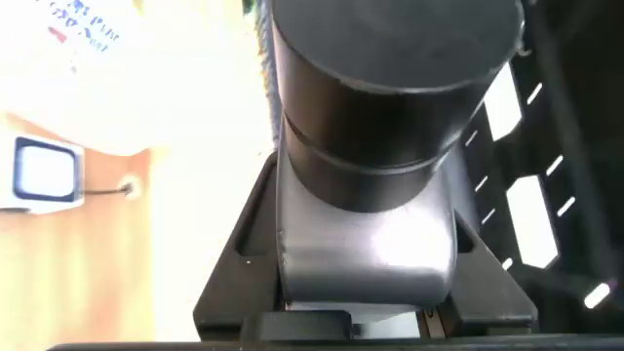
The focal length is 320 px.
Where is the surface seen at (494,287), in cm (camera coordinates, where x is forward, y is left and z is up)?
(7.7, -4.4, -2.8)

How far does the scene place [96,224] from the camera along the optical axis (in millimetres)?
577

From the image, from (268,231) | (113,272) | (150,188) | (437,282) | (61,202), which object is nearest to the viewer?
(437,282)

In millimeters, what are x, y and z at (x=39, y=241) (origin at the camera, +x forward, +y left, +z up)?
(470, 403, -102)

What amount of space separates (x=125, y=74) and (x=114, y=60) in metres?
0.03

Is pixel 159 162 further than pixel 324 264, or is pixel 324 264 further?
pixel 159 162

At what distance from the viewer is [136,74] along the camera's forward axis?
0.60 meters

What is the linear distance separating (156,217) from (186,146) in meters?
0.18

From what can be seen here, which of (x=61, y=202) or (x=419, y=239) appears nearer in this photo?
(x=419, y=239)

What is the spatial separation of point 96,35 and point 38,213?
31.1 cm

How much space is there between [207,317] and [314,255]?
0.091 ft

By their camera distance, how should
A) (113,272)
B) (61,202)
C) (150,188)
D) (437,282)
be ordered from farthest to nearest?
1. (150,188)
2. (113,272)
3. (61,202)
4. (437,282)

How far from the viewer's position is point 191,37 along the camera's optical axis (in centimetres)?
81.5

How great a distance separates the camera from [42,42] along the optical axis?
0.53m

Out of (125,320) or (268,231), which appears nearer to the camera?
(268,231)

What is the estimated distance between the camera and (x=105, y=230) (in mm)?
599

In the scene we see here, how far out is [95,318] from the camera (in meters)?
0.54

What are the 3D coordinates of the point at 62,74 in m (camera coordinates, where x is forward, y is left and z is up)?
(0.548, 0.429, 0.169)

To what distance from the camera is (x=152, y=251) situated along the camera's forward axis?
72.9 centimetres

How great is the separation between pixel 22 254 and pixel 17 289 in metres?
0.04

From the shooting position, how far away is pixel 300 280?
0.07 metres

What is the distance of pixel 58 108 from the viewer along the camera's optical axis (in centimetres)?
42.9
